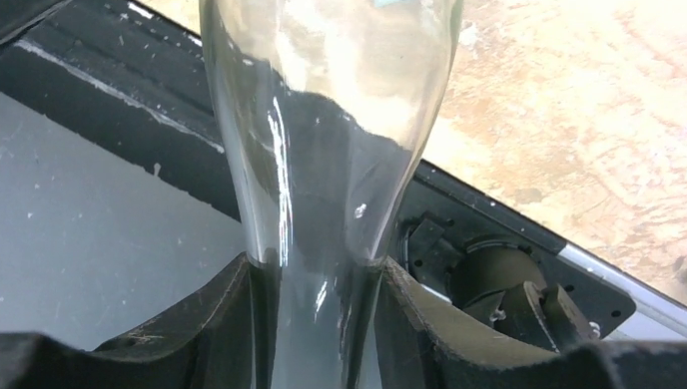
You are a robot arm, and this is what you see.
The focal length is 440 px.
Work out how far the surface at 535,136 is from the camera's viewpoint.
28.8cm

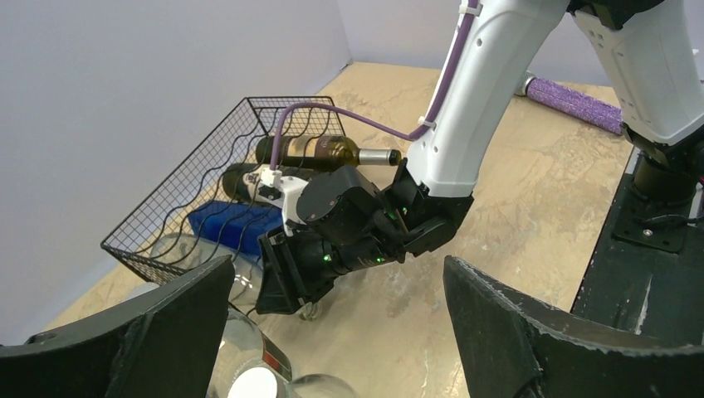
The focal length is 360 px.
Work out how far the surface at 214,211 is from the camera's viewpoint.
60.0cm

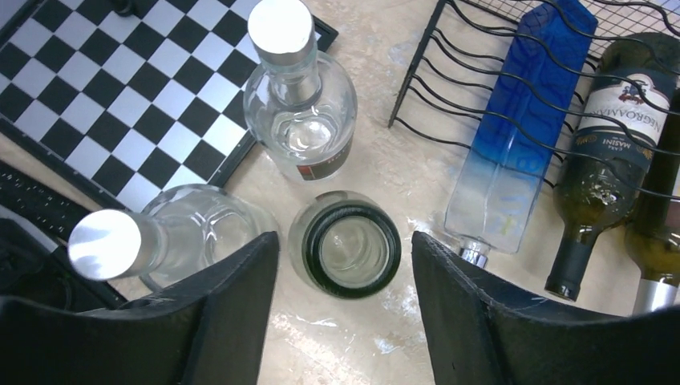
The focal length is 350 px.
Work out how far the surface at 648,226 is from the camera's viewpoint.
35.9cm

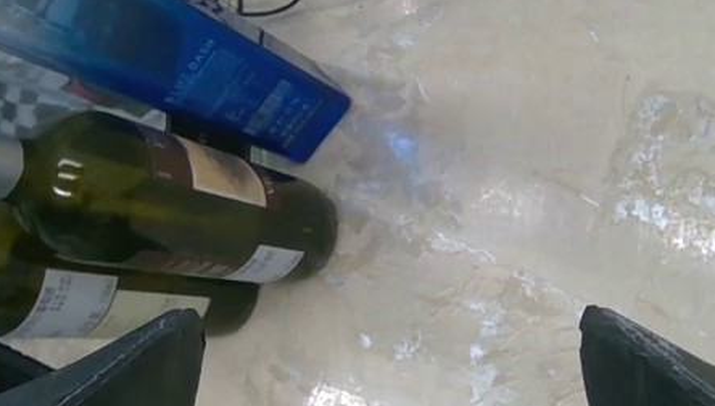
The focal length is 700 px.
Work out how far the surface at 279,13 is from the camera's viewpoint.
54.1cm

